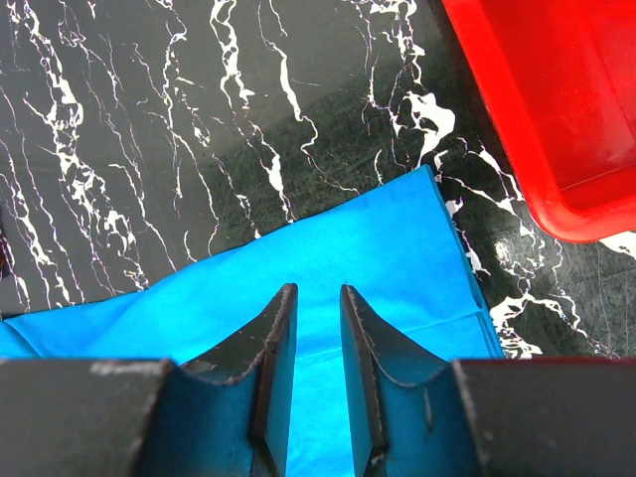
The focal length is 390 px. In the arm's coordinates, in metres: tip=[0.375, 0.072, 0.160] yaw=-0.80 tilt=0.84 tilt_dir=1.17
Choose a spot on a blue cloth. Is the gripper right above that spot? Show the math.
Blue cloth: pixel (390, 243)
Spot straight below the gripper: (397, 248)
Offset right in the image ≈ -0.006 m
Offset up in the image ≈ 0.003 m
Image right, in the arm's axes = (cos(yaw), sin(yaw)) = (cos(-0.80), sin(-0.80)) = (0.697, -0.717)
Image up, in the arm's axes = (-sin(yaw), cos(yaw)) = (0.717, 0.697)
Move = offset right × image right + offset up × image up = -0.006 × (0.697, -0.717) + 0.003 × (0.717, 0.697) = (-0.002, 0.006) m
New position = tip + move = (0.375, 0.072) + (-0.002, 0.006) = (0.373, 0.078) m
Length of the move = √((-0.002)² + 0.006²) = 0.006 m
Lined up (within 0.02 m)? 0.006 < 0.02, so yes
